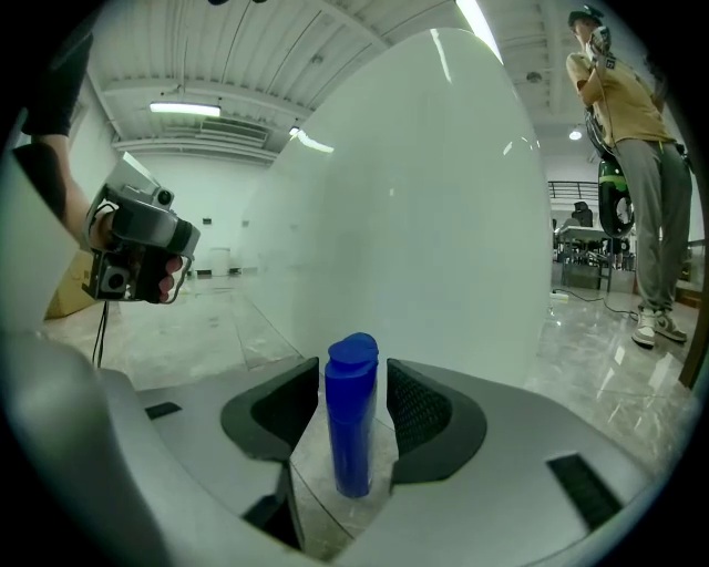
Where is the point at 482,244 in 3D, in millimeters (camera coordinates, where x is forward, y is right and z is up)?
(165, 148, 43)

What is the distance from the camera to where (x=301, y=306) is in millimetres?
452

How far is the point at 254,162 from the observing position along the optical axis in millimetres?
2937

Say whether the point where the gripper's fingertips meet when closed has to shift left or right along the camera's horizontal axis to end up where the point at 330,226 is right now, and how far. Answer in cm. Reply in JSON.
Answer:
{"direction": "left", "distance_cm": 4.6}

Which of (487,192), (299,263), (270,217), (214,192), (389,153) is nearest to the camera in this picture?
(487,192)

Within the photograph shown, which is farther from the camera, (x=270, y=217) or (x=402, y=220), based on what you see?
(x=270, y=217)

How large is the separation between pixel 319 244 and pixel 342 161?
189 millimetres

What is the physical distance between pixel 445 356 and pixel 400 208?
223 mm

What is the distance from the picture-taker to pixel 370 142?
0.26 m

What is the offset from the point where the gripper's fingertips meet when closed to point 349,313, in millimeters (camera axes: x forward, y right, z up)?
(220, -4, -12)

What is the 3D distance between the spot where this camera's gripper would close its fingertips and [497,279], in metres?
0.18

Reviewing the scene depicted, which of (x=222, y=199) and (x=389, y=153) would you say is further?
(x=222, y=199)

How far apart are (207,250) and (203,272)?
44.8cm

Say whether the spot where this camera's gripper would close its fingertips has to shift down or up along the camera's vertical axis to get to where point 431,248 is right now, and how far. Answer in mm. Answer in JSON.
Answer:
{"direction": "up", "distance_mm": 97}

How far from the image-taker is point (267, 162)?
10.092 feet

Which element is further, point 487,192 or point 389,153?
point 389,153

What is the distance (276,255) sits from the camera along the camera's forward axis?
0.55 meters

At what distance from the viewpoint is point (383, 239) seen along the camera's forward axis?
10.29 inches

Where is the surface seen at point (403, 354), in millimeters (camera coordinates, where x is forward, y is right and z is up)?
(248, 77, -118)

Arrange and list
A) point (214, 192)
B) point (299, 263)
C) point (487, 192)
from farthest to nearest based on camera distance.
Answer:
point (214, 192) → point (299, 263) → point (487, 192)

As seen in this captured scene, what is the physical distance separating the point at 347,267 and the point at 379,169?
185 mm

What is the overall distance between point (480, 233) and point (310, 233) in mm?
353

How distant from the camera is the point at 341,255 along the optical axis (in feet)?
1.08

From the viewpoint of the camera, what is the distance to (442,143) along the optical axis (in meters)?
0.17

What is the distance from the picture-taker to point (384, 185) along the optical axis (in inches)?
9.78

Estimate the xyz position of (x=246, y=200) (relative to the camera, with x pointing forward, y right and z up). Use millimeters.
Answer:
(3027, -2341, 1731)

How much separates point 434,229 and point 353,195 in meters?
0.17
